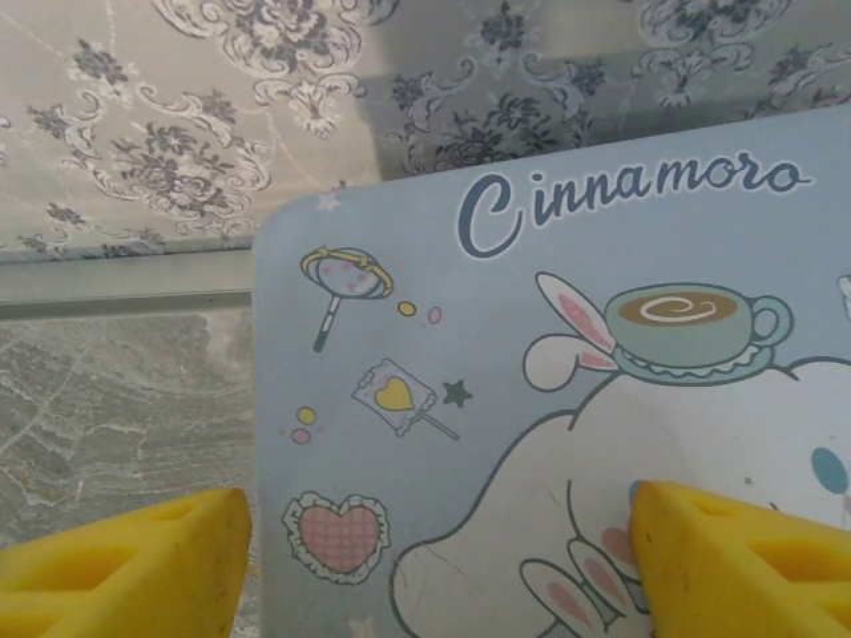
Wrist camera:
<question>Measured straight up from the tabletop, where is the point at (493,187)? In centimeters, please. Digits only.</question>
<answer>0.0</answer>
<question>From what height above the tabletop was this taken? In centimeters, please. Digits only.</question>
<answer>10.2</answer>
